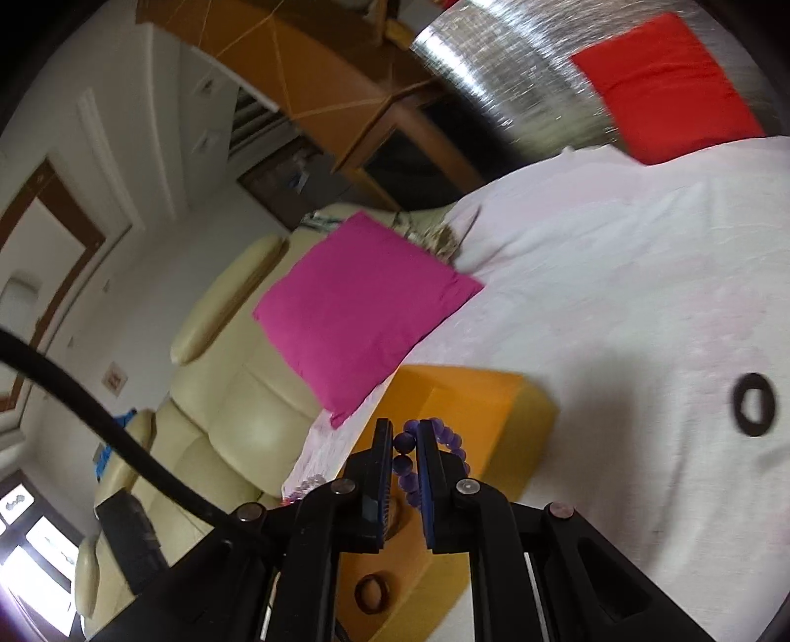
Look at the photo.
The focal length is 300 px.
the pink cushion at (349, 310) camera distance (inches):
22.3
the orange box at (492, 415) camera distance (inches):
11.7
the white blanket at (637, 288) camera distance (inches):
9.8
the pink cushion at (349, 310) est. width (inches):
14.1
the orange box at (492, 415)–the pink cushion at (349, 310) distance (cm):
35.7
